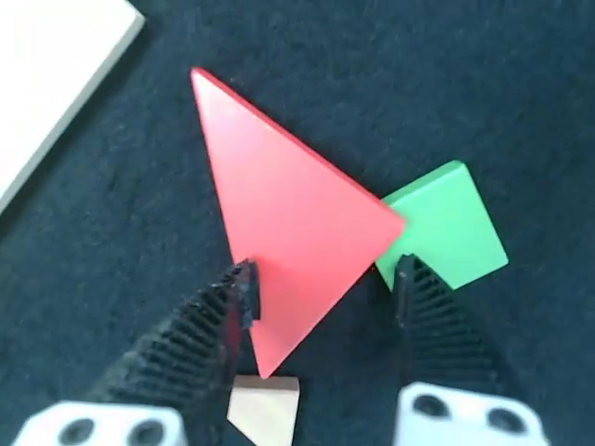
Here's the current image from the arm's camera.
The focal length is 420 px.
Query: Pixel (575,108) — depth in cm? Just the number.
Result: 12.2
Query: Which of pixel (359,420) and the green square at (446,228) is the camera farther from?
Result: pixel (359,420)
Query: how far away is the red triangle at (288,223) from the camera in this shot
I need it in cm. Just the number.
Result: 11.9
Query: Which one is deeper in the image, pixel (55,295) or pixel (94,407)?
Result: pixel (55,295)
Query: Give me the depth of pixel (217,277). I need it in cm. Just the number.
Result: 13.0
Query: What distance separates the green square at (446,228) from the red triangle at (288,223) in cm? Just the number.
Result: 4.6
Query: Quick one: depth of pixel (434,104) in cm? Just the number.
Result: 11.9
